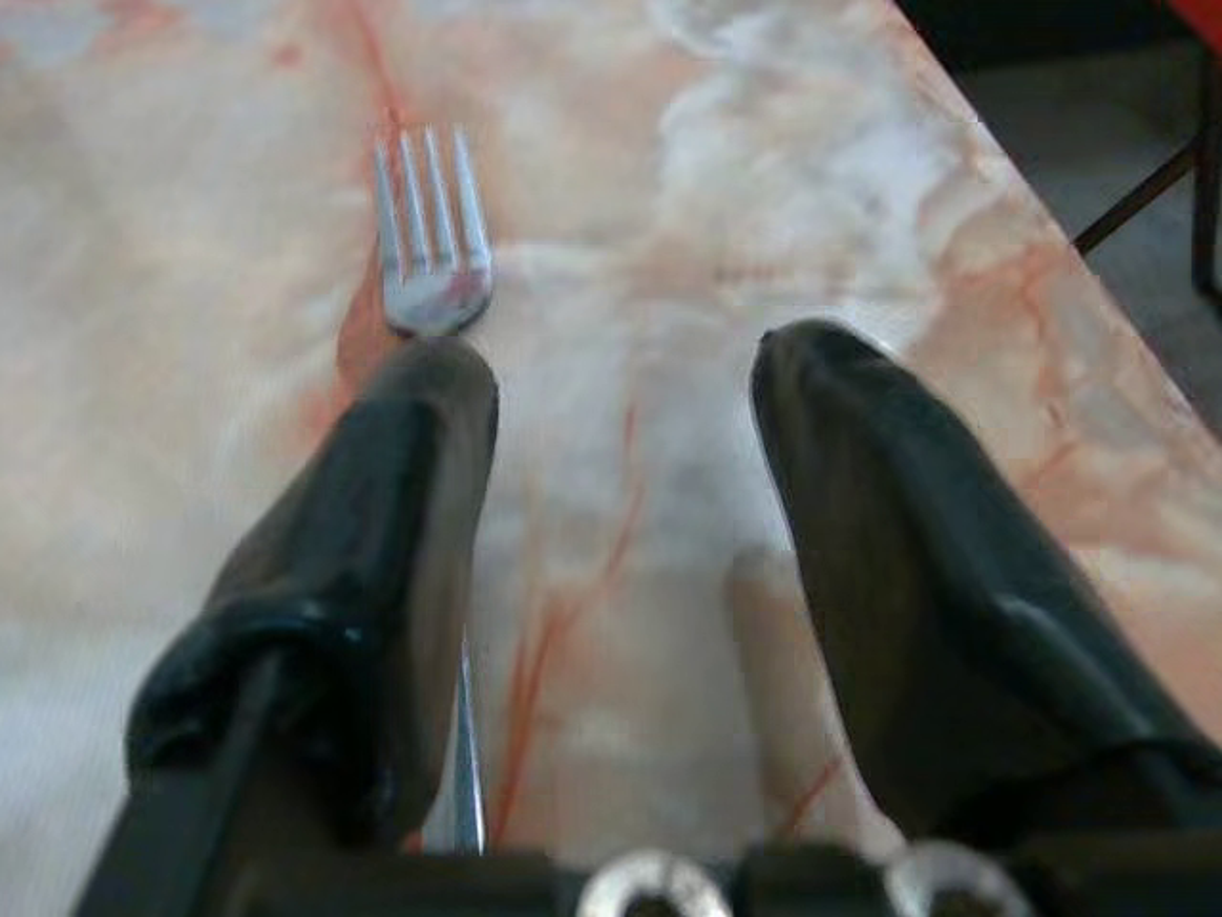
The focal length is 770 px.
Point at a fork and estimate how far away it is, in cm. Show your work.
Position in the image: (430, 239)
Endpoints: (377, 231), (485, 223)
Size in pixels = √((485 − 377)² + (231 − 223)²) = 108 px
True size ≈ 2.6 cm
Distance from the camera = focal length × true size / size in pixels = 770 × 2.6 / 108 = 18.5 cm
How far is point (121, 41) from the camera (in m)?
0.269
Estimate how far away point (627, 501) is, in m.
0.134
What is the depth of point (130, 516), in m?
0.142
